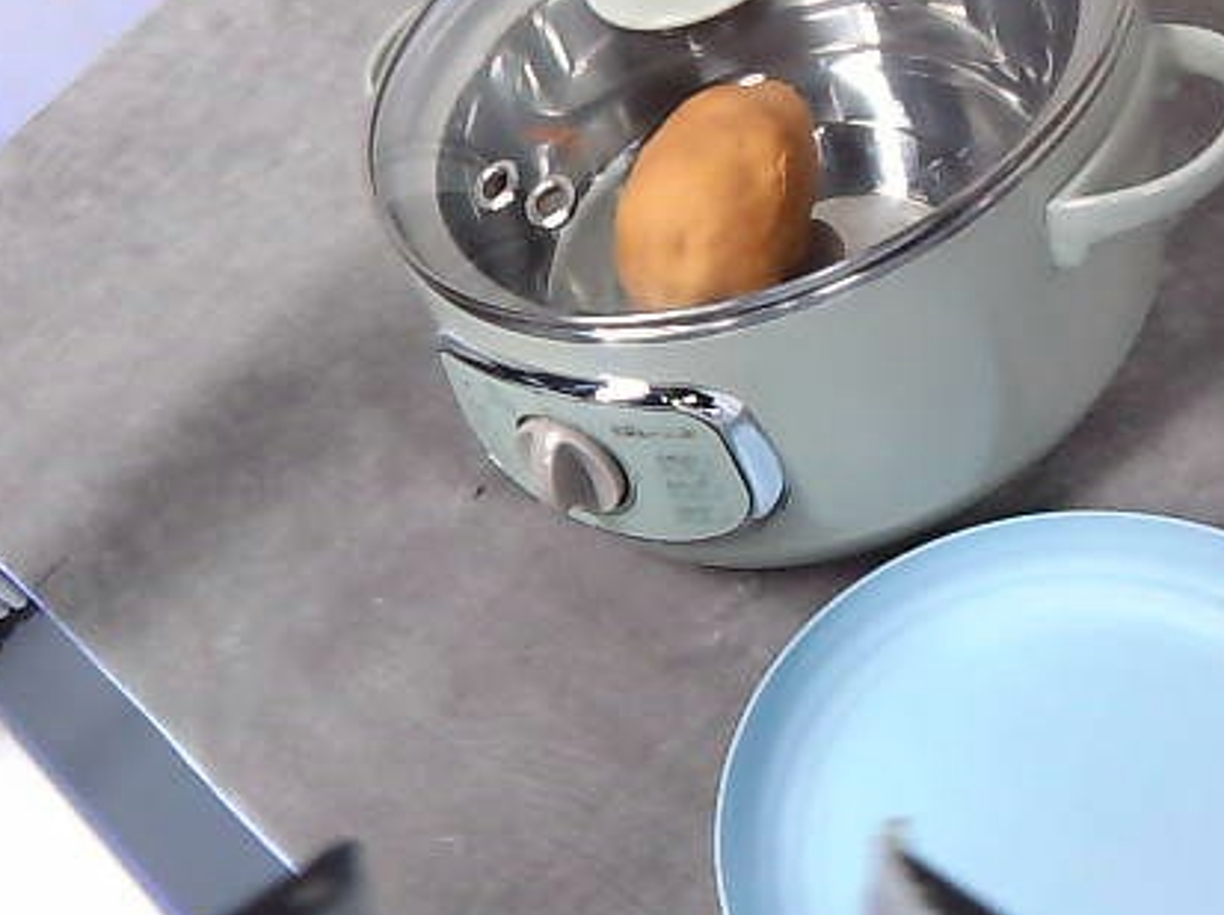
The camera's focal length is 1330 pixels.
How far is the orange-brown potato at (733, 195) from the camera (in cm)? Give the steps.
Actual size ≈ 6.7 cm
Opposite edges: (617, 195), (816, 195)
Apparent size = 816 − 617 = 199 px
Depth = focal length × actual size ÷ apparent size = 1330 × 6.7 ÷ 199 = 44.8 cm
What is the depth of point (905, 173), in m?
0.52
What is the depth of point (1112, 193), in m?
0.35
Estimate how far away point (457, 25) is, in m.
0.47
